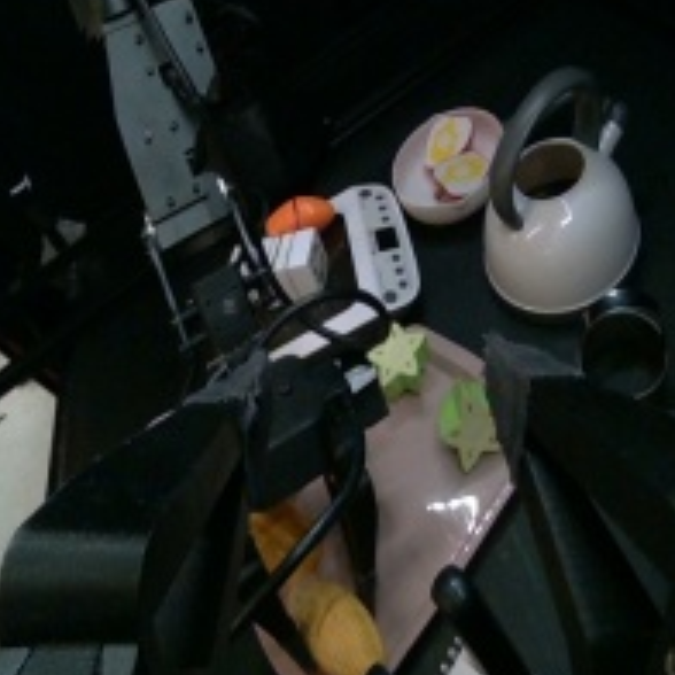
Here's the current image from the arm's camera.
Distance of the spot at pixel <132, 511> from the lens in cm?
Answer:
8.0 cm
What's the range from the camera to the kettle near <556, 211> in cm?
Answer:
40.1 cm
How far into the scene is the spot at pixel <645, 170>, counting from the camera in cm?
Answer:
46.3 cm
